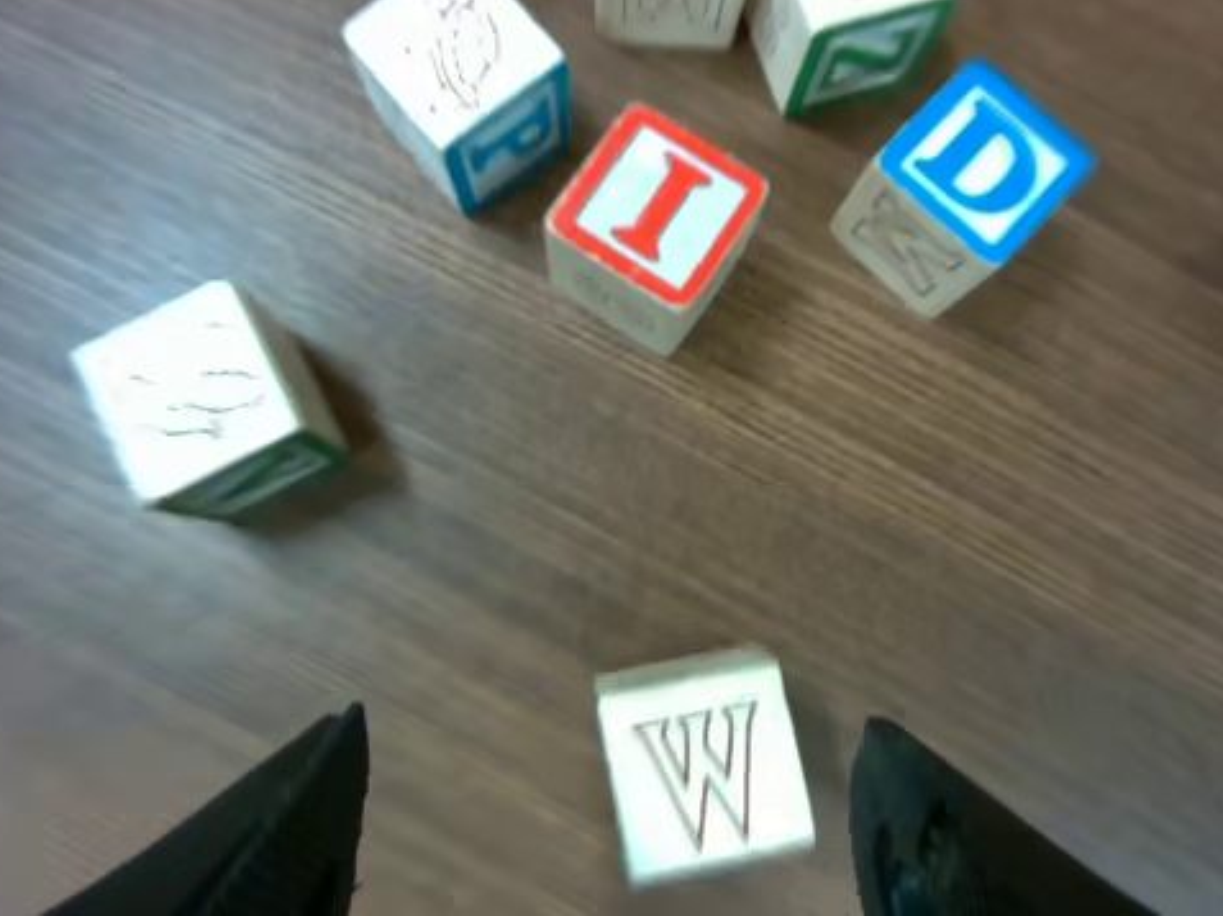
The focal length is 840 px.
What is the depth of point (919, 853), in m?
0.075
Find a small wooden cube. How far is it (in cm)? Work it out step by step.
Position in the image: (211, 406)
Endpoints: (162, 308), (257, 505)
Apparent span = √((257 − 162)² + (505 − 308)²) = 219 px
True span ≈ 3.9 cm
Depth = focal length × true span / apparent span = 840 × 3.9 / 219 = 15.0 cm
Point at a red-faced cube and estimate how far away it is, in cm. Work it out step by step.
Position in the image: (655, 211)
Endpoints: (593, 312), (704, 142)
Apparent span = √((704 − 593)² + (312 − 142)²) = 203 px
True span ≈ 3.9 cm
Depth = focal length × true span / apparent span = 840 × 3.9 / 203 = 16.1 cm
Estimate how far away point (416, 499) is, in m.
0.169
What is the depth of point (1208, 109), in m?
0.191
